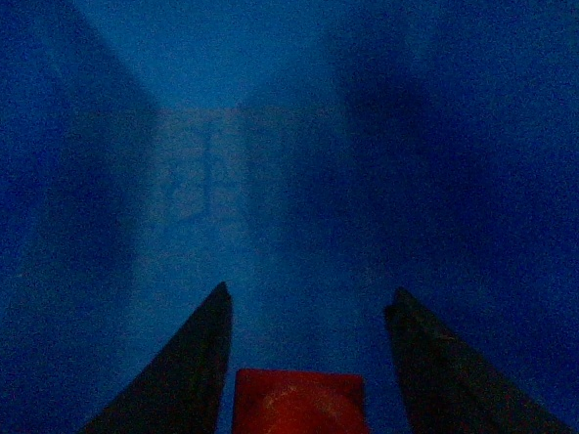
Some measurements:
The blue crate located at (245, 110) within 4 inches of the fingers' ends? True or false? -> False.
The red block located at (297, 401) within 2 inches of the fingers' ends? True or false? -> True.
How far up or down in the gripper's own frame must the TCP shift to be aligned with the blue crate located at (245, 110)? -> 1.3 inches down.
